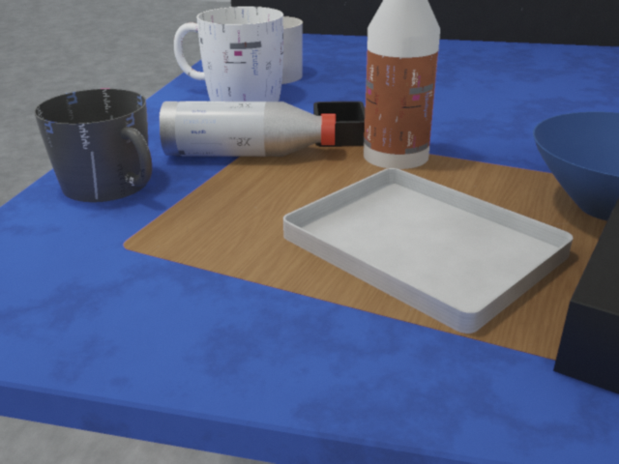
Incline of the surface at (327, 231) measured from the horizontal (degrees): 0
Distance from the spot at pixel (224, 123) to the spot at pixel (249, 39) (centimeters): 16
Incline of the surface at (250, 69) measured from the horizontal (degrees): 87
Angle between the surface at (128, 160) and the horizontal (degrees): 84
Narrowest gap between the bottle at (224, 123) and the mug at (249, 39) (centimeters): 10
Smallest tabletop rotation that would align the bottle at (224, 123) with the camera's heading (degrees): 88
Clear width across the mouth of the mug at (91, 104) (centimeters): 9
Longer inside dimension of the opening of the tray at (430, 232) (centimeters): 17
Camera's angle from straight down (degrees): 60
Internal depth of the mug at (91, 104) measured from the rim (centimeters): 7
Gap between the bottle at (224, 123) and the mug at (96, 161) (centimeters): 2
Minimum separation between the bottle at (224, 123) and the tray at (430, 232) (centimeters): 7
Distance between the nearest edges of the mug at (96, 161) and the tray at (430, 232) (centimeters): 12
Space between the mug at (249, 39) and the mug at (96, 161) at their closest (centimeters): 17
